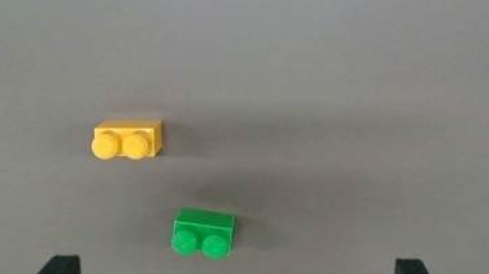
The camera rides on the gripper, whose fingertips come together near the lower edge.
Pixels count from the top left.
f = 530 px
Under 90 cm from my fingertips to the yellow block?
yes
